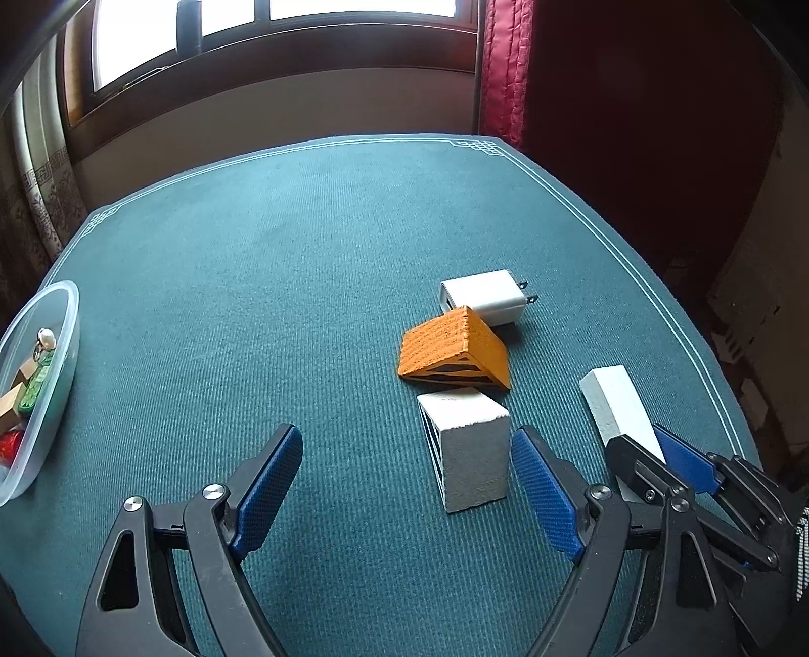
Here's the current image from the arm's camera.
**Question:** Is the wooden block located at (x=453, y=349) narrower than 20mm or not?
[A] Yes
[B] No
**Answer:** B

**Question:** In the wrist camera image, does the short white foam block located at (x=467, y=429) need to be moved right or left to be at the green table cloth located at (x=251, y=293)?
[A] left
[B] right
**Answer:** A

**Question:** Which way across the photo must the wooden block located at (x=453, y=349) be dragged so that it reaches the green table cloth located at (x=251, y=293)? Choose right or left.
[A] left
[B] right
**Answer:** A

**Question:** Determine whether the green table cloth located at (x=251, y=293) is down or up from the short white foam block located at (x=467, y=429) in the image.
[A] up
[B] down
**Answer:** A

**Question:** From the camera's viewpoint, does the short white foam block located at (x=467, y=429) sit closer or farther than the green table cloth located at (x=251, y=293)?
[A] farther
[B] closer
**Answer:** B

